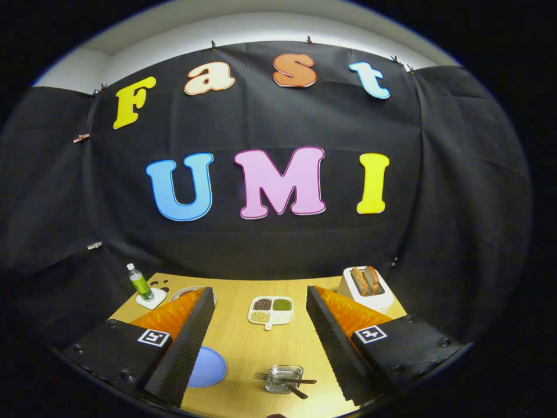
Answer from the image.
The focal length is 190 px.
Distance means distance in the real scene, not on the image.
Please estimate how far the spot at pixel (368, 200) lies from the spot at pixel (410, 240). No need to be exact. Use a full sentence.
Between the spot at pixel (368, 200) and the spot at pixel (410, 240), the distance is 38 centimetres.
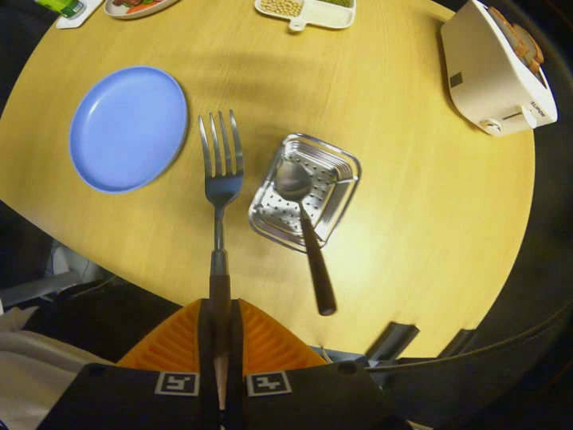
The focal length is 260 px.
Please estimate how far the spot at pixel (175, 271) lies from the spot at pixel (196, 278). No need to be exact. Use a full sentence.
Between the spot at pixel (175, 271) and the spot at pixel (196, 278), the distance is 3 centimetres.
